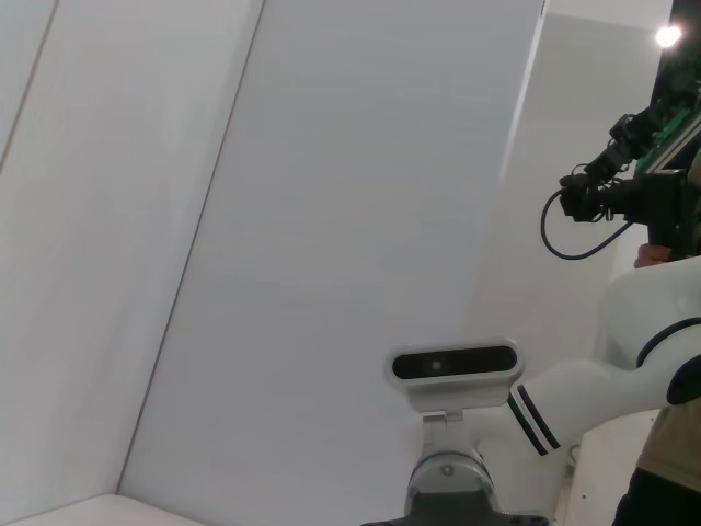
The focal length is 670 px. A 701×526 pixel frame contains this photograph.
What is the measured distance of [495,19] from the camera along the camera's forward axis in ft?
2.924

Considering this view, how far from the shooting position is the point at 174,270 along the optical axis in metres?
0.848

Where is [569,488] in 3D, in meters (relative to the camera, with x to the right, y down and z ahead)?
(0.654, 0.644, 1.952)

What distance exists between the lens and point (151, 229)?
0.771 metres

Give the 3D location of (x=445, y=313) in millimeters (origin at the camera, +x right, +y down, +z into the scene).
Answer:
(128, 60, 835)

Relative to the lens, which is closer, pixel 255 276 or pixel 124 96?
pixel 124 96

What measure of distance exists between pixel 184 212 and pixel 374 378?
0.315m

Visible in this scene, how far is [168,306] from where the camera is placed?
33.65 inches

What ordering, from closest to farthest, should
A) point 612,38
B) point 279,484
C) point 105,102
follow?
1. point 105,102
2. point 279,484
3. point 612,38

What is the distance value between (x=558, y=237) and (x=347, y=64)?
47.85 inches

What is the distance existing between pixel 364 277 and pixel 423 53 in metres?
0.310

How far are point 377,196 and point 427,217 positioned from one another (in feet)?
0.231

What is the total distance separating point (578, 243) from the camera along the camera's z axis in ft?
6.306

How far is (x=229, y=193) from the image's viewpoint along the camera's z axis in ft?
2.888

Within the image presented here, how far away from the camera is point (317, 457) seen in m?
0.818

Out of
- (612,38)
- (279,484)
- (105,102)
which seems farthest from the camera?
(612,38)

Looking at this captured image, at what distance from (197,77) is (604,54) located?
5.064 feet

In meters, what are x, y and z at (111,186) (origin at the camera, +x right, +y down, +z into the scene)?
(-0.233, -0.080, 0.675)

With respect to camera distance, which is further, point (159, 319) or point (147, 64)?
point (159, 319)

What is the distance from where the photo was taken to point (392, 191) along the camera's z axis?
2.834ft

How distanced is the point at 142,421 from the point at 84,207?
0.334 m

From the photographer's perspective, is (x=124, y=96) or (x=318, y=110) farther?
(x=318, y=110)

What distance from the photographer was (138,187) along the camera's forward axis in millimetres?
725
